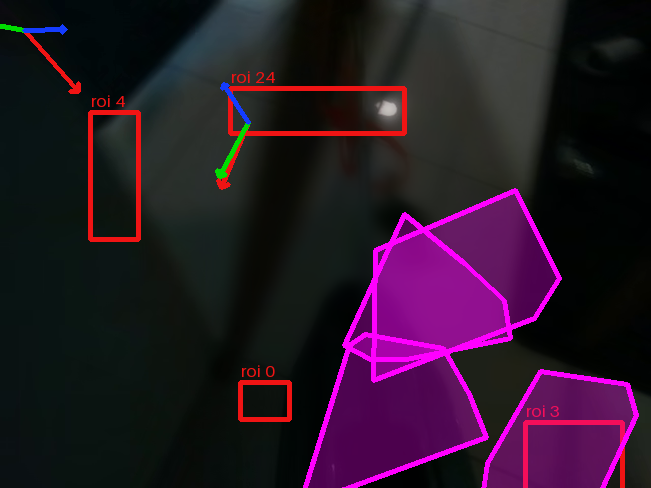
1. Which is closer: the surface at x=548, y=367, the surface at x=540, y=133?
The surface at x=548, y=367
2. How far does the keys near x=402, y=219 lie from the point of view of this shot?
86.9 centimetres
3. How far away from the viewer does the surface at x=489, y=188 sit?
92.3 centimetres
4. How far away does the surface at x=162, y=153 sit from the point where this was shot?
90.3 centimetres
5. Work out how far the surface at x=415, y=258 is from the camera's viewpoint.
83.9 centimetres
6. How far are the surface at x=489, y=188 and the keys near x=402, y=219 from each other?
22.8 centimetres
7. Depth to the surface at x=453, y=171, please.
93.2 centimetres
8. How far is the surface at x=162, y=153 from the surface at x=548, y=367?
92.1 centimetres
